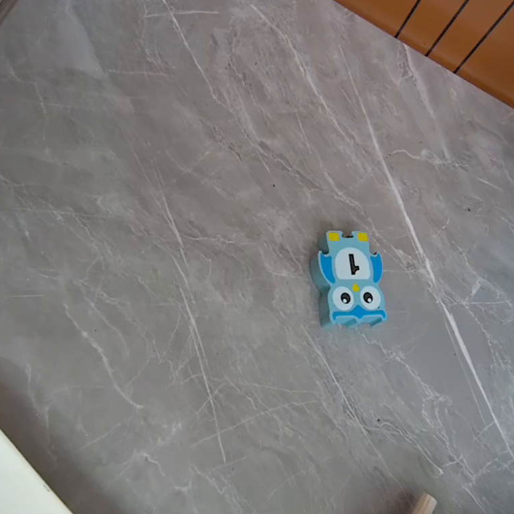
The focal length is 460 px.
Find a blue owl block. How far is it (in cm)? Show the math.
Pixel: (345, 267)
Endpoints: (342, 231), (352, 326)
Size in pixels = sqrt((352 - 342)^2 + (326 - 231)^2) = 96 px
Actual size ≈ 7.0 cm
Depth = focal length * actual size / size in pixels = 460 * 7.0 / 96 = 33.5 cm
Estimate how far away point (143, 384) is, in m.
0.308
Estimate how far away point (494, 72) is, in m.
0.474
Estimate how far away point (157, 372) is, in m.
0.312
